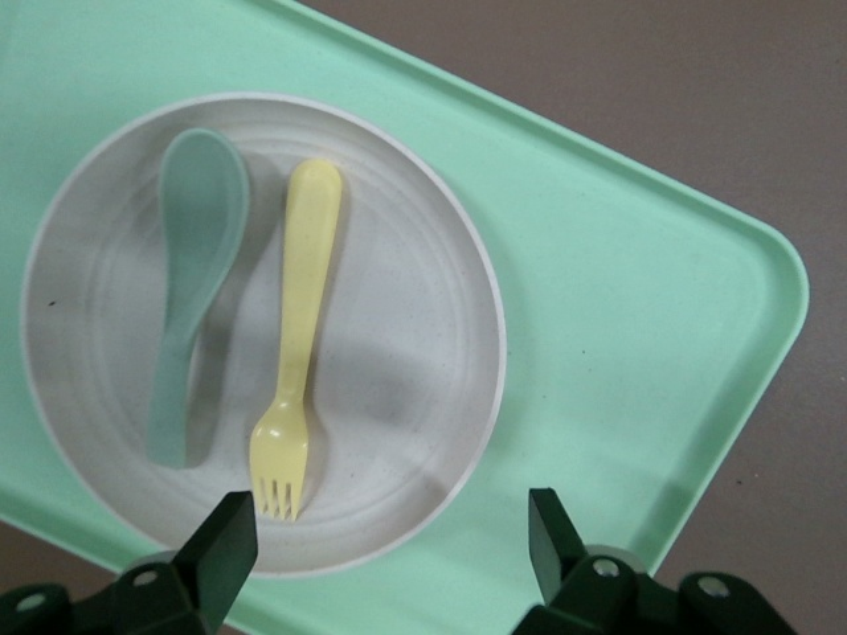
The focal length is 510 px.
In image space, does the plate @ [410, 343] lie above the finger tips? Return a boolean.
True.

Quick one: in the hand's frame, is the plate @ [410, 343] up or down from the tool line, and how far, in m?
Up: 0.042 m.

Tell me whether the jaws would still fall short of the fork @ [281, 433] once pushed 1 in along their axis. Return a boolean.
True

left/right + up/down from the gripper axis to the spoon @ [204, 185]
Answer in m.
Left: 0.078 m; up: 0.108 m.

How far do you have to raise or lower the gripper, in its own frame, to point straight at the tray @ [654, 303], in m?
Up: 0.060 m.

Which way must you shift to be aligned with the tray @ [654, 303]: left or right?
Right.

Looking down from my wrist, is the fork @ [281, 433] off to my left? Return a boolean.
True

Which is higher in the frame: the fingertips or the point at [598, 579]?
The fingertips.

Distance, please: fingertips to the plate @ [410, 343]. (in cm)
7.8 cm.

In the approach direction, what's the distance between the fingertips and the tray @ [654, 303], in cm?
5.8 cm.

